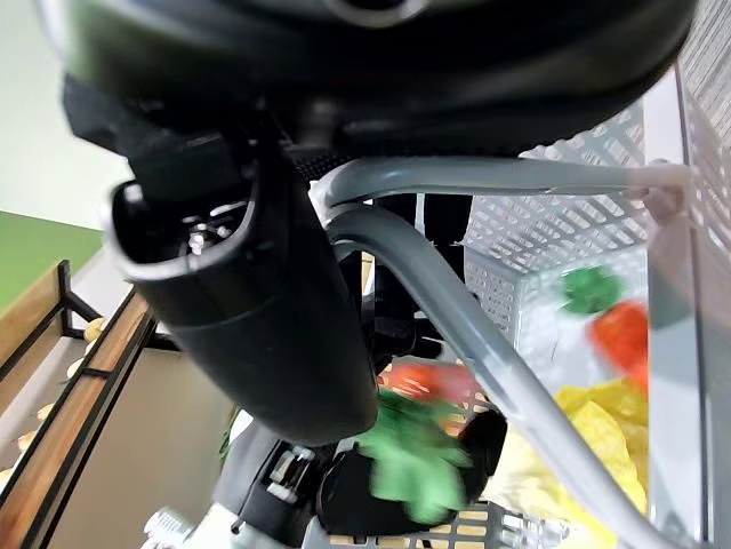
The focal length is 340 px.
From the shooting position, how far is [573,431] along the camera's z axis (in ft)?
0.310

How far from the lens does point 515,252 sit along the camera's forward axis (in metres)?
0.396

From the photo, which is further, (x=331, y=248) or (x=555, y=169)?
(x=555, y=169)

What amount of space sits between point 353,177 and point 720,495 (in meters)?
0.172

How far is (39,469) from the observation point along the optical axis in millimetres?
693

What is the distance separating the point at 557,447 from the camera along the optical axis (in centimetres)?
9.3

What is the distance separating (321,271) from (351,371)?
0.026 metres

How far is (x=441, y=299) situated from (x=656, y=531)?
0.378 ft

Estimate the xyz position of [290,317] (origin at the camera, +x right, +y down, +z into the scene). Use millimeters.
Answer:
(-13, 6, 59)

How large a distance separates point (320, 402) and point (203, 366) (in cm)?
2.6

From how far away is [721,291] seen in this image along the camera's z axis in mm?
160

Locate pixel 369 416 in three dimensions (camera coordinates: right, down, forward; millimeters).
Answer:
(1, 35, 92)

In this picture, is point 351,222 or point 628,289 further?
point 628,289

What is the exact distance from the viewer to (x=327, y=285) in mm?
63

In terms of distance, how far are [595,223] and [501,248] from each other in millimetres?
91

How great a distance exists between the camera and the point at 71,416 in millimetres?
777

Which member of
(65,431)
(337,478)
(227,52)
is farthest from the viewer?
(65,431)

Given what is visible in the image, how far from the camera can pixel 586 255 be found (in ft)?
1.214

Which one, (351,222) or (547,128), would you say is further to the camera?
(351,222)

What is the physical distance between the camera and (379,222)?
83 millimetres

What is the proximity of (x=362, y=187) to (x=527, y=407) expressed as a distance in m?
0.068

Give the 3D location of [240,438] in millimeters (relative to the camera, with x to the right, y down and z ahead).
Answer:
(-63, 77, 174)

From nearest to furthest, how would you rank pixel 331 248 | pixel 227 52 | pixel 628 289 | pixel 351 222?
1. pixel 227 52
2. pixel 331 248
3. pixel 351 222
4. pixel 628 289
